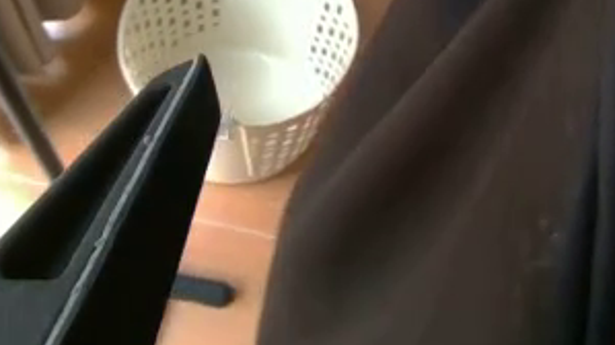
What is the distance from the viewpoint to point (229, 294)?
126.9cm

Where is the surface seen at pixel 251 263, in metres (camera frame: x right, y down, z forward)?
(-0.097, 0.168, 1.301)

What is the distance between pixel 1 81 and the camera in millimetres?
625

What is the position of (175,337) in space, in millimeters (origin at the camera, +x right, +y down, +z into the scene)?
(-219, 282, 1237)

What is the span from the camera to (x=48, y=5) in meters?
1.277

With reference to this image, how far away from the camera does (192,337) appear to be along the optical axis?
124.5cm

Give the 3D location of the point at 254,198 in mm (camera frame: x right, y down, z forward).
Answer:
(-99, 48, 1359)

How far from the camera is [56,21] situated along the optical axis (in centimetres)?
133.9

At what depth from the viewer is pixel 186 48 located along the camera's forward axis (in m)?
1.394

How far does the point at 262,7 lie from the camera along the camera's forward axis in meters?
1.375

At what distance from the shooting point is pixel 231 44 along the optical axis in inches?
56.64

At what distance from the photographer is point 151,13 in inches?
48.34
